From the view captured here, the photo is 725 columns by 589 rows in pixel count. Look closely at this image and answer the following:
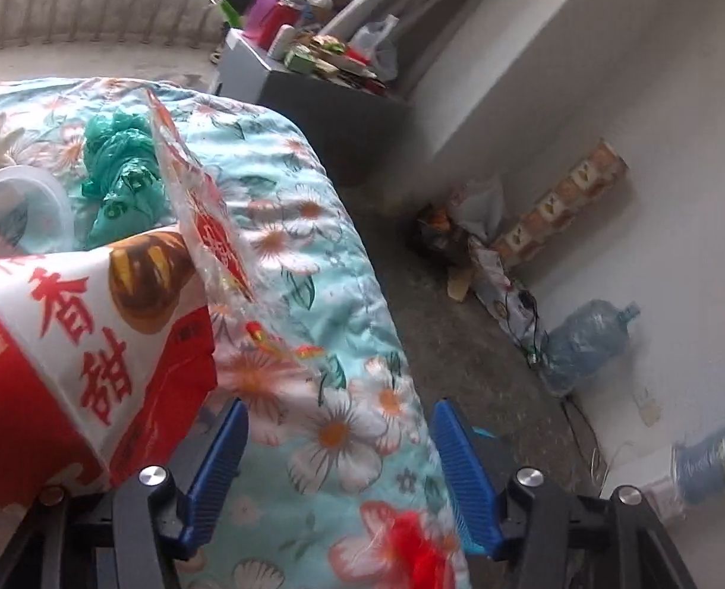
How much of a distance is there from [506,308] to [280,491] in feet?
4.323

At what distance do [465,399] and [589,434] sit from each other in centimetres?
89.1

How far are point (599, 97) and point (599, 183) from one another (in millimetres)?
492

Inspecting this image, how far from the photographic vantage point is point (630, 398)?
126.7 cm

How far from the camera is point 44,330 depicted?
1.96 inches

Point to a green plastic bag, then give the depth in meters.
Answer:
[123, 172], 0.154 meters

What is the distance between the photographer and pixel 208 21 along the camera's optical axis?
59.27 inches

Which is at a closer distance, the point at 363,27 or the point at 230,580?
the point at 230,580

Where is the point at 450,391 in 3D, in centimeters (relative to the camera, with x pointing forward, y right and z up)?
(101.3, 25.9, -27.9)

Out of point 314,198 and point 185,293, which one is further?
point 314,198

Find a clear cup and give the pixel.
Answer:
[3, 213]

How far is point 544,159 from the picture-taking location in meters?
1.450

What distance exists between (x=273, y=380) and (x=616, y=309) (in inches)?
57.74

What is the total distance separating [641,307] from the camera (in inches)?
48.26

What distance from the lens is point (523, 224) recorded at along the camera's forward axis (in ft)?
4.533

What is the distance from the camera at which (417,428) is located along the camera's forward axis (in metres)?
0.224

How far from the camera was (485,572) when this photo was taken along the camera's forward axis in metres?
0.715

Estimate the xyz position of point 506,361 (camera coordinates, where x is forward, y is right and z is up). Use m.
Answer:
(1.263, 0.533, -0.238)

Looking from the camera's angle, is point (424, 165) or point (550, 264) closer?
point (424, 165)
